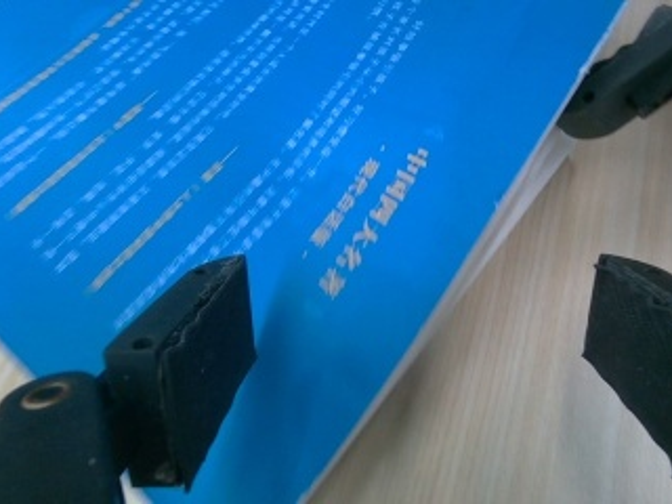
Question: Looking at this photo, what's the depth of the blue cover at (244,158), in centimetres? Answer in JSON.
Answer: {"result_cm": 13.6}

Question: Find the distance between the blue cover at (244,158) and the surface at (274,299). In centimetres, please. Answer in JSON.
Answer: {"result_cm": 4.5}

Question: Could you work out the distance between the surface at (631,265) and the surface at (555,446), in centimetres? Answer in JSON.
Answer: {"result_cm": 7.7}

Question: Where along the depth axis is the surface at (274,299), counting from the camera, in centimetres? Answer in JSON.
Answer: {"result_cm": 11.8}

Question: Which of the surface at (72,122) and the surface at (379,162) is at the front, depth-wise? Answer in JSON.
Answer: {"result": "surface at (379,162)"}

Question: Please compute the straight-line distance between the surface at (24,282) and the surface at (418,127). In centimetres, please. Answer in JSON.
Answer: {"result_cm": 11.5}

Question: Which object, the surface at (24,282) or the surface at (631,265), has more distance to the camera? Answer in JSON.
Answer: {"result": "surface at (24,282)"}

Question: Let me know the depth of the surface at (418,127). In centimetres, please. Answer in JSON.
Answer: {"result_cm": 12.8}

